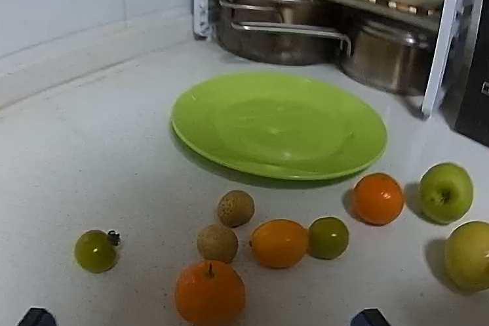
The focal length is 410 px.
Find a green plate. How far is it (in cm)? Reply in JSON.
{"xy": [257, 122], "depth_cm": 41.6}
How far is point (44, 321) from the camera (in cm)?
9.8
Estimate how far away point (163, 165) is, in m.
0.364
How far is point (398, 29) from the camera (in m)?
0.441
